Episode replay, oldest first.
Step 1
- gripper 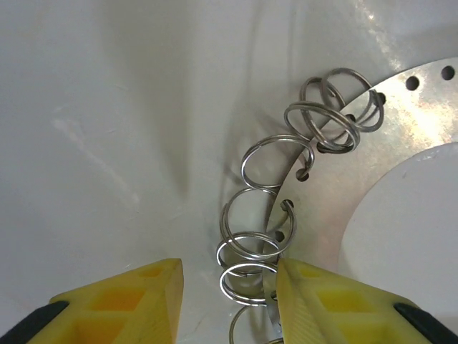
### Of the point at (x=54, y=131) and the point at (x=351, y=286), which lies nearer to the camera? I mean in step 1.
the point at (x=351, y=286)

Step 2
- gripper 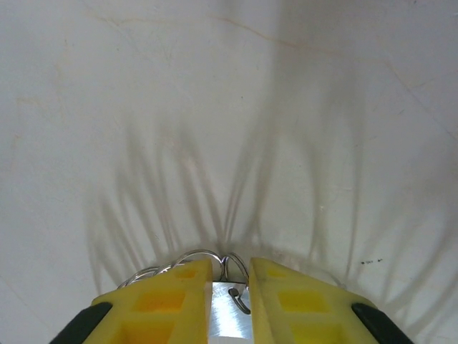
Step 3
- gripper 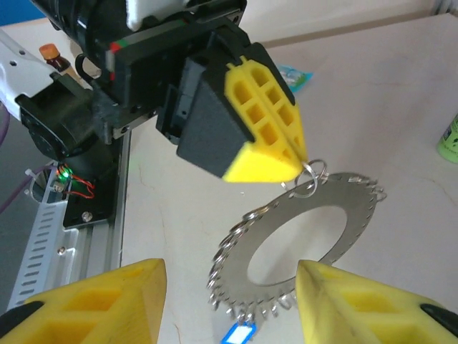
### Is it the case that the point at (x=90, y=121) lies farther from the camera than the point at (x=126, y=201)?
no

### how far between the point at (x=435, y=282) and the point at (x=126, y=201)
approx. 382 millimetres

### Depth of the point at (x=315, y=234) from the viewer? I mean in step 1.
approx. 101 millimetres

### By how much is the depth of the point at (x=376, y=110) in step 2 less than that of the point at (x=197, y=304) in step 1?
24 millimetres

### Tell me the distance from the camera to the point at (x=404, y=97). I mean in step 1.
approx. 92 millimetres

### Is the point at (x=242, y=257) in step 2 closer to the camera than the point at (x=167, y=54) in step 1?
no

